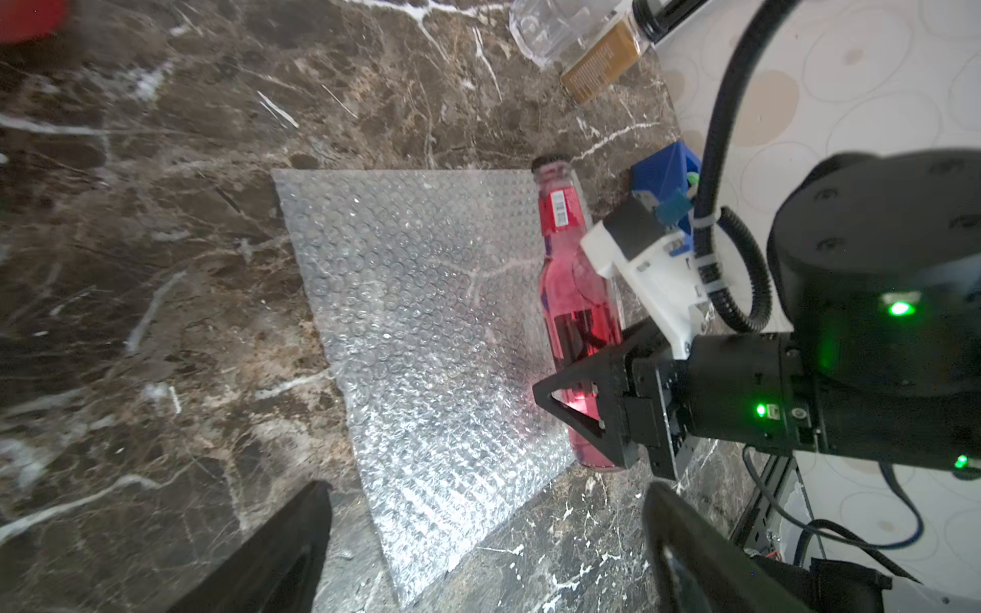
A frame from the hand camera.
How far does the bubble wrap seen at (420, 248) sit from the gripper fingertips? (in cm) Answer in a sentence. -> Measured from the fingertips, the bubble wrap is 19.2cm away.
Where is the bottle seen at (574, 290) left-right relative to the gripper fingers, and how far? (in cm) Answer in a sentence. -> To line the gripper up with the bottle seen at (574, 290), it needs to move 5.9cm right.
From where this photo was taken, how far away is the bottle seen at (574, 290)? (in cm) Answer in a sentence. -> The depth of the bottle seen at (574, 290) is 23.0cm.
